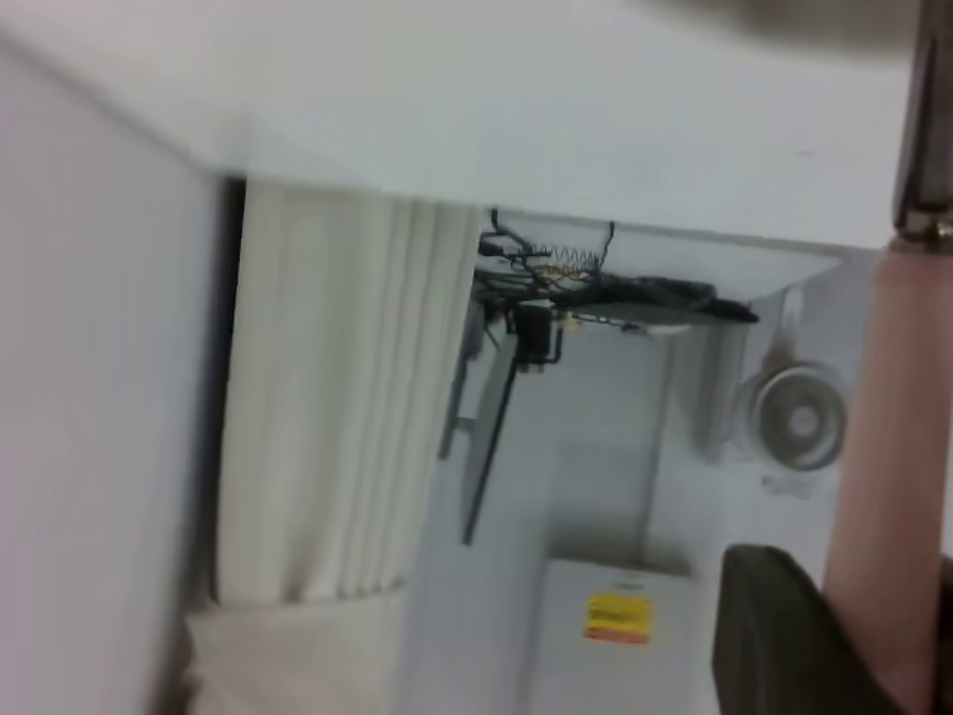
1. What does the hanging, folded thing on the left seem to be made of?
Cloth or fabric
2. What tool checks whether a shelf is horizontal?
A spirit level
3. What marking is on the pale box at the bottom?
It has a yellow label with a red strip along its lower edge.
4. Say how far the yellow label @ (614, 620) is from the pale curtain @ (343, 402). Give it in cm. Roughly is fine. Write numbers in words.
one hundred seventy-five centimetres
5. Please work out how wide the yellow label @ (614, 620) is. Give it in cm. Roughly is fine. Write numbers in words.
sixteen centimetres
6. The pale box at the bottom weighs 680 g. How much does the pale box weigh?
The pale box weighs 680 g.
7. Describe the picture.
A tilted, blurry indoor view shows cream drapery beside white surfaces, a tangle of dark cables, a round grey fixture, a pale box, and a pink rod-like part at the right edge.
